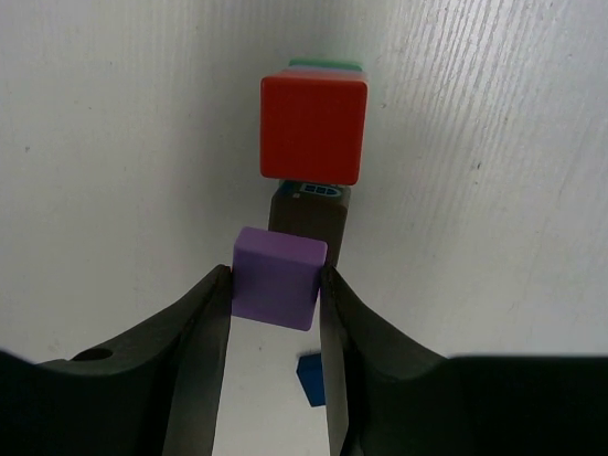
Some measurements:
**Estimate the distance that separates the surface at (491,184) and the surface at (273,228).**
11.2 centimetres.

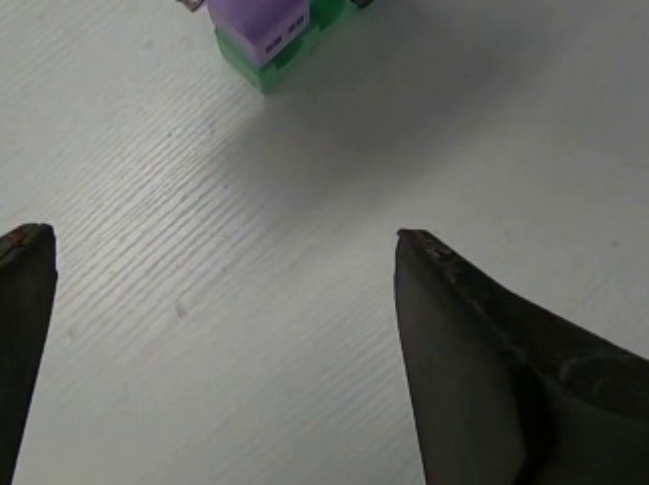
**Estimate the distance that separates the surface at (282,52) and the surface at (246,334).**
12.0 centimetres.

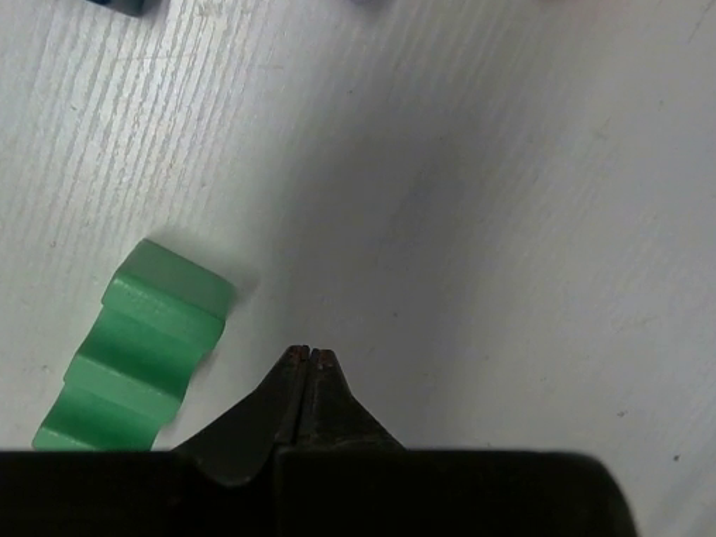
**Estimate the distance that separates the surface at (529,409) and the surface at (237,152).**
13.2 centimetres.

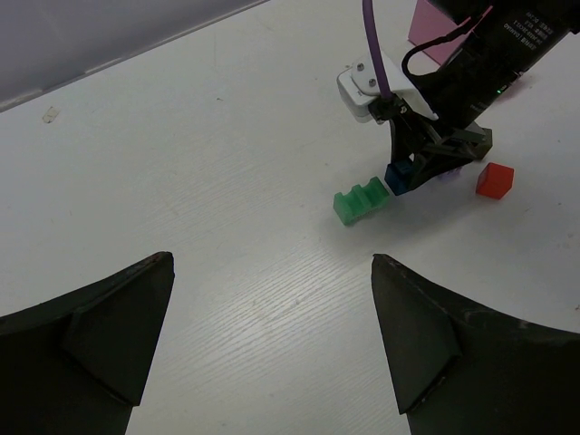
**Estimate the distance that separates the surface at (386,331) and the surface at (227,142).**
42.3 centimetres.

